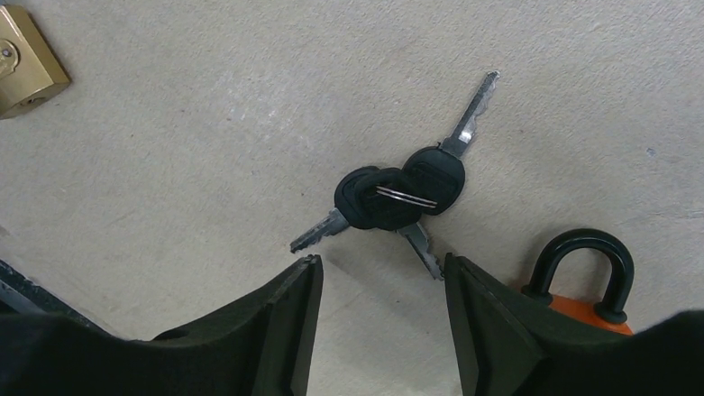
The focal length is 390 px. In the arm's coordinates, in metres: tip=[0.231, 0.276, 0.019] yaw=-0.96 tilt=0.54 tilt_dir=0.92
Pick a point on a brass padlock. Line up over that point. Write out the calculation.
Brass padlock: pixel (32, 75)
Going straight down, the gripper lands at: (388, 244)
Gap right in the image ≈ -0.138 m
Gap up in the image ≈ 0.065 m
Image right, in the arm's axes = (cos(yaw), sin(yaw)) = (cos(-0.96), sin(-0.96)) = (0.574, -0.819)
Image up, in the arm's axes = (-sin(yaw), cos(yaw)) = (0.819, 0.574)
Move = gap right × image right + gap up × image up = -0.138 × (0.574, -0.819) + 0.065 × (0.819, 0.574) = (-0.026, 0.150) m
Goal = tip + move = (0.231, 0.276) + (-0.026, 0.150) = (0.205, 0.426) m
Distance to move = √((-0.026)² + 0.150²) = 0.152 m
Already lined up (within 0.02 m)? 0.152 ≥ 0.02, so no
